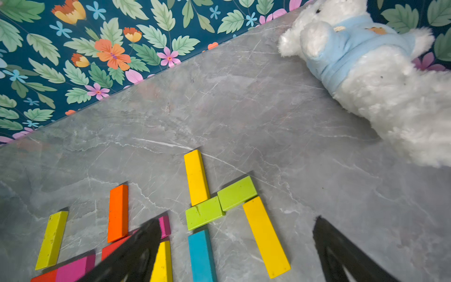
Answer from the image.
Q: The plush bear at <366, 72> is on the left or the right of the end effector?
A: With respect to the fingers, the plush bear at <366, 72> is located on the right.
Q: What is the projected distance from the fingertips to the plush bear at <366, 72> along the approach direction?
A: The forward offset of the plush bear at <366, 72> from the gripper's fingertips along the approach axis is 5.8 in.
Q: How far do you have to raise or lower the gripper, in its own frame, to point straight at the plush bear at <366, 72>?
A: In the gripper frame, the vertical correction needed to align with the plush bear at <366, 72> is 2.7 in up.
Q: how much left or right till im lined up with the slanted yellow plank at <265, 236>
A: Taken left-right from the claw, the slanted yellow plank at <265, 236> is located 1.9 in right.
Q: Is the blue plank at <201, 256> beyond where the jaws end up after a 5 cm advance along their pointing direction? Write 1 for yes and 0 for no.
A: 1
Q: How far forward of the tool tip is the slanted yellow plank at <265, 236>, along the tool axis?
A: Counting only the direction the gripper points, the slanted yellow plank at <265, 236> is ahead of the jaw tips by 3.1 in.
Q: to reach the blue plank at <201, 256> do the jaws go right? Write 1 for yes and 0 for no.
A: 0
